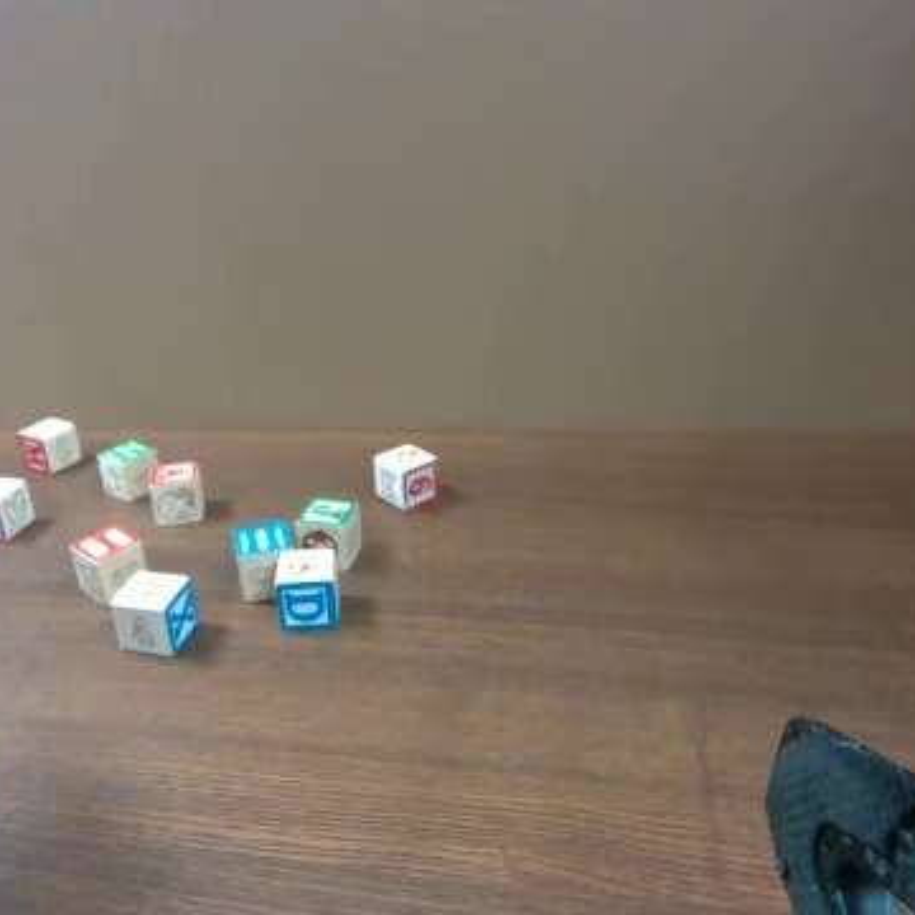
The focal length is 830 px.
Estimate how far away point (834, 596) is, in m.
0.413
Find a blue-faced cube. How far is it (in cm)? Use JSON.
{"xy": [306, 573], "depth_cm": 41.0}
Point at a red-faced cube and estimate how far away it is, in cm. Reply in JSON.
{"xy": [407, 466], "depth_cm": 51.2}
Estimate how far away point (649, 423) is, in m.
0.614
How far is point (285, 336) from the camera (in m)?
0.627
